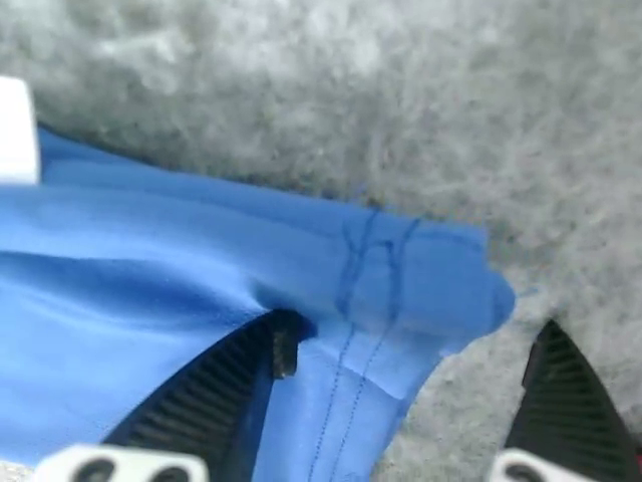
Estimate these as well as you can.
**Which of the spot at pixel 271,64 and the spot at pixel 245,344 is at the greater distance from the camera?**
spot at pixel 245,344

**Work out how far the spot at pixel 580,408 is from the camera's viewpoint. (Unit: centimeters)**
8.7

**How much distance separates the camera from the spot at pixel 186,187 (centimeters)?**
9.6

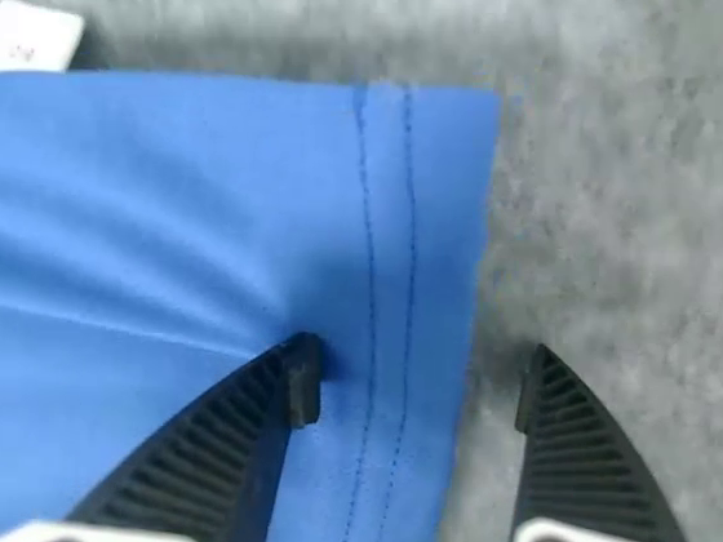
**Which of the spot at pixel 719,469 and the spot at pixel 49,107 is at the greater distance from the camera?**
spot at pixel 719,469

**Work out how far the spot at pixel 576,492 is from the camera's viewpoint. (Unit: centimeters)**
8.6

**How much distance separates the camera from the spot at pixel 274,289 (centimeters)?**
11.6

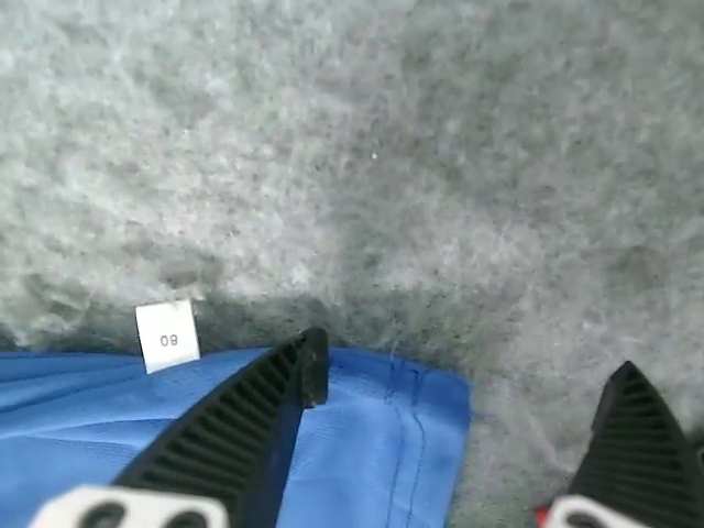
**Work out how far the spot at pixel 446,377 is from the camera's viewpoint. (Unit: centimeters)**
13.8

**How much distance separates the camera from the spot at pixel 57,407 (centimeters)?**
13.0

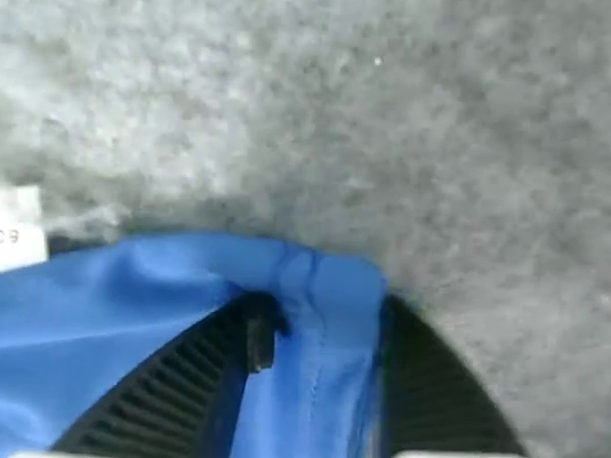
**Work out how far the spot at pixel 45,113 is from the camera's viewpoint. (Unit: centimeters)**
10.5

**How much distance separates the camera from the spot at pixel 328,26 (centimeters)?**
9.4

